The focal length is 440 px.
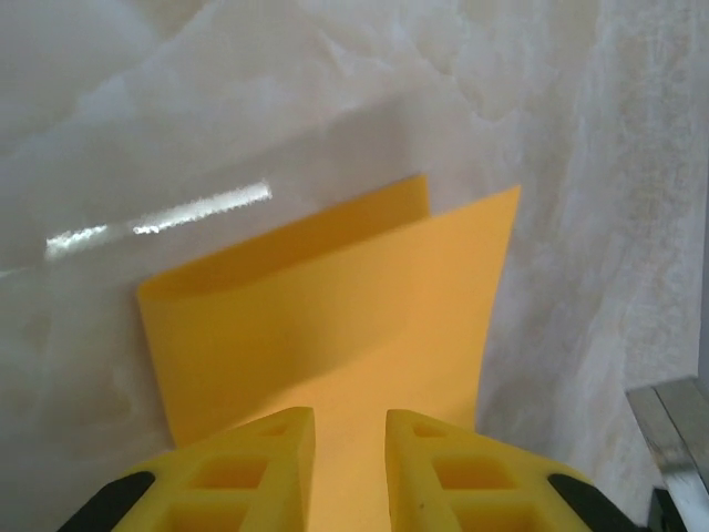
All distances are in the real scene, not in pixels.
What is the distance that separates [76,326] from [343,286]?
0.063m

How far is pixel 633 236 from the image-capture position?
0.289 meters

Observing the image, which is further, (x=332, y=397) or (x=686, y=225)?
(x=686, y=225)

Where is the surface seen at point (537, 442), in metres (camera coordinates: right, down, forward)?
(0.097, 0.088, 0.220)

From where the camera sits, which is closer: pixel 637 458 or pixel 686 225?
pixel 637 458

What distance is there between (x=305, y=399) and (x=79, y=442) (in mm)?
52

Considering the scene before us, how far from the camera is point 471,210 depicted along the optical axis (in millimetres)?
157

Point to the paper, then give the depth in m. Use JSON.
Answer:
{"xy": [332, 299], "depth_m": 0.117}

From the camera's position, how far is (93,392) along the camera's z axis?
0.081m

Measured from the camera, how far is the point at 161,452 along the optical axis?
9.1 centimetres

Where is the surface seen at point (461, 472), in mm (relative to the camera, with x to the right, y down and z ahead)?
(19, 33, 71)

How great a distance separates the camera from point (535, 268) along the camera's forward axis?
0.198 m

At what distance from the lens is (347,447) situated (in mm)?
128

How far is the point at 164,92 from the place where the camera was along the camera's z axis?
84 millimetres

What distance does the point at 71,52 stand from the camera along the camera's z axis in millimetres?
73

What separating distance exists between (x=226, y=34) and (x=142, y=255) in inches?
1.94

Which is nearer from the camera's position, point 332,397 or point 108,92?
point 108,92

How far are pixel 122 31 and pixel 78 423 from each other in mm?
72
